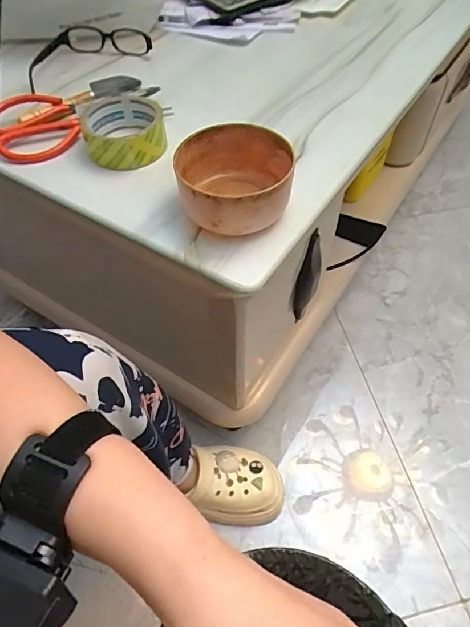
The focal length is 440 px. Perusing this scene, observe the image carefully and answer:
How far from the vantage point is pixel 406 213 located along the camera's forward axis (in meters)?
1.144

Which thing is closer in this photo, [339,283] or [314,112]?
[314,112]

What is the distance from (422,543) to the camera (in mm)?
704

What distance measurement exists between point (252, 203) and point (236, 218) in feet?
0.068

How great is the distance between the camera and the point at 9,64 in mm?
660

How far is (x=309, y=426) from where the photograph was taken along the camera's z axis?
824 millimetres

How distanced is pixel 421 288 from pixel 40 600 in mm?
993

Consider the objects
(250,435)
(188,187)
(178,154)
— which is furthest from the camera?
(250,435)

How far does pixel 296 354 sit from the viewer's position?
0.764m

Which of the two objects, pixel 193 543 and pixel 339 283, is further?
pixel 339 283

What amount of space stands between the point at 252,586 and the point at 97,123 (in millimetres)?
502

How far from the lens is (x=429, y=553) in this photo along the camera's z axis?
695 millimetres

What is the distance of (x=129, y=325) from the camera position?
109.2 centimetres

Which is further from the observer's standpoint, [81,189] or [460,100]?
[460,100]

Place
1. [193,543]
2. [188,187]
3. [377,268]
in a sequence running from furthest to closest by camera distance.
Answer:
[377,268]
[188,187]
[193,543]

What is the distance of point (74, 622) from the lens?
0.643 metres

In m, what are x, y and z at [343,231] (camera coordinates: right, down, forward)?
(0.209, -0.157, 0.840)

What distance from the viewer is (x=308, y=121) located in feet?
1.753

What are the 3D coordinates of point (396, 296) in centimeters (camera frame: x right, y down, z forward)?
(37.2, -4.0, 100.9)

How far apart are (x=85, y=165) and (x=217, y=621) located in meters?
0.442

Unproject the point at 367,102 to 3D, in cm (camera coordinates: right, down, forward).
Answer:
(16.6, -26.4, 54.8)

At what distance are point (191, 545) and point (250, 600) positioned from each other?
0.110ft

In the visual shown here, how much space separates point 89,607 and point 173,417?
37.8 cm
